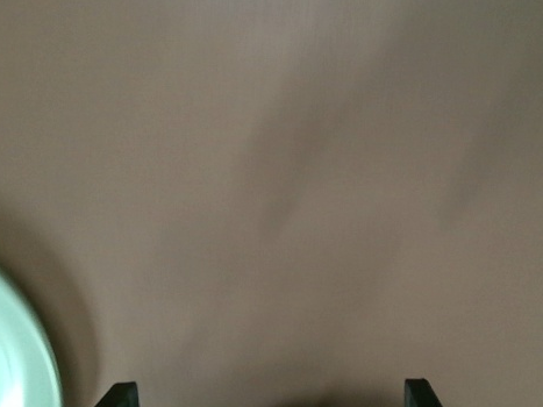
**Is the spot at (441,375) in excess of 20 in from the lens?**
No

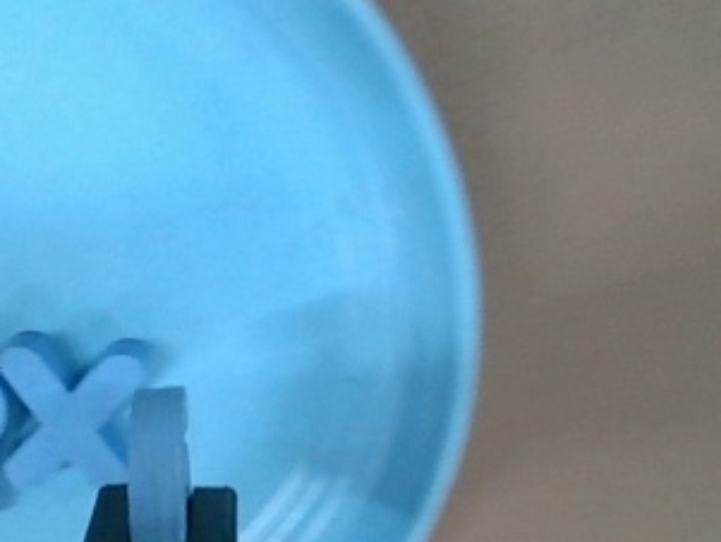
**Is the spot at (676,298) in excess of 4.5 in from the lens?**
Yes

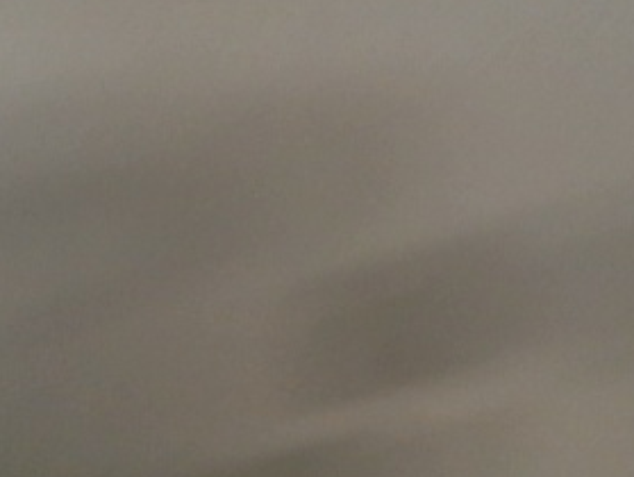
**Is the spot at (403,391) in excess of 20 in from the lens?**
No

